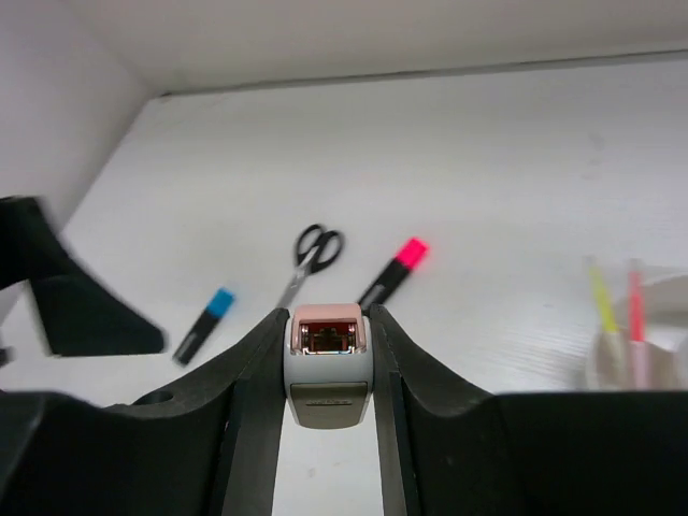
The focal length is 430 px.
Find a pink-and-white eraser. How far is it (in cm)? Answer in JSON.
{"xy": [328, 364], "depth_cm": 9.1}
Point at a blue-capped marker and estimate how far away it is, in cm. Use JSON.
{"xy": [205, 324], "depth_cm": 52.7}
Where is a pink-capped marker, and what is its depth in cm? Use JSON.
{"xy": [395, 270], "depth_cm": 46.3}
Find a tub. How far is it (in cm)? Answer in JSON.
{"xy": [636, 367], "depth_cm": 27.6}
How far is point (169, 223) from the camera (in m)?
0.669
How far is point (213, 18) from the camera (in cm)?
68.7
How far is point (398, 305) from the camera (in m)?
0.460
